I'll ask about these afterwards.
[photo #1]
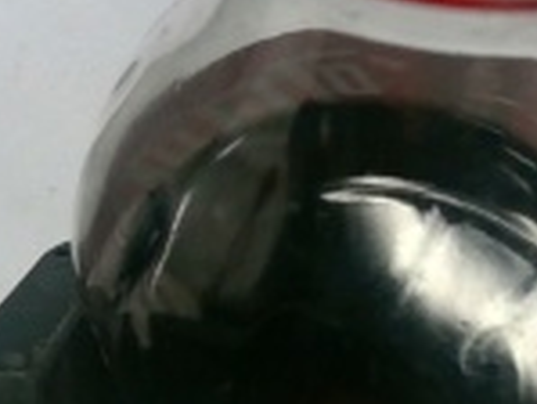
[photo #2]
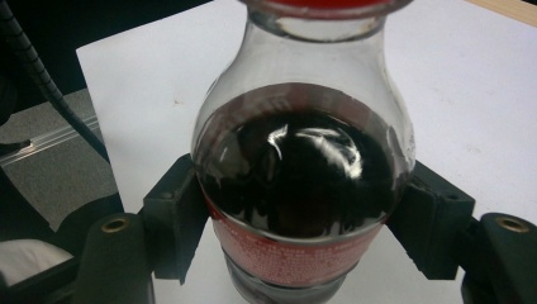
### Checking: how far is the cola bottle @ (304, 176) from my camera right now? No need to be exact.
It's 65 mm away.

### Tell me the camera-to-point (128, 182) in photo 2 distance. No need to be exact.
246 mm.

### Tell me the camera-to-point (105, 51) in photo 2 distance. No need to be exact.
Its depth is about 380 mm.

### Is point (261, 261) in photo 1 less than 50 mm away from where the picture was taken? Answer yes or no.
No

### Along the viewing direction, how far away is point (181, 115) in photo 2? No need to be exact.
Depth: 290 mm.

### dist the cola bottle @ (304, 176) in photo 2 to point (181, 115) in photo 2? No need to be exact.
It comes to 249 mm.

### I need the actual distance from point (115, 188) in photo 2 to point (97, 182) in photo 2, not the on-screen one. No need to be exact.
It comes to 96 mm.

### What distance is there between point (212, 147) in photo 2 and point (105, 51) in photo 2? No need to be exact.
I'd say 397 mm.

